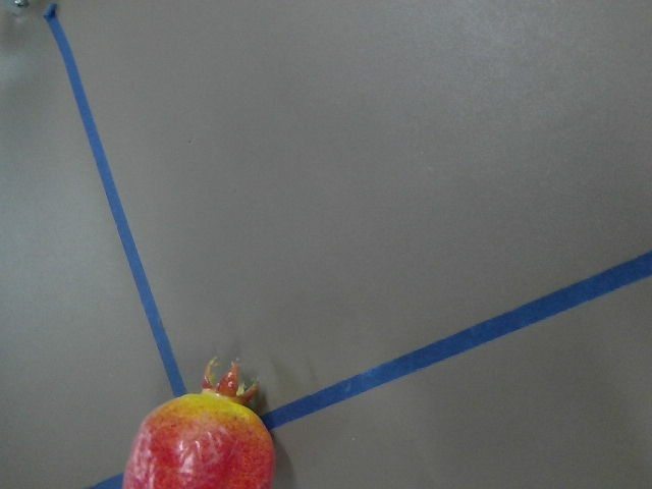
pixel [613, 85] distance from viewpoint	8.9 inches
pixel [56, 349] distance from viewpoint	13.7 inches
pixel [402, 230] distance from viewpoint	10.2 inches
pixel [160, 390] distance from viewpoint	12.2 inches
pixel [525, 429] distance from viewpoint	9.0 inches
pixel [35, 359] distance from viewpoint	14.0 inches
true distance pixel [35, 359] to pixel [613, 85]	16.4 inches
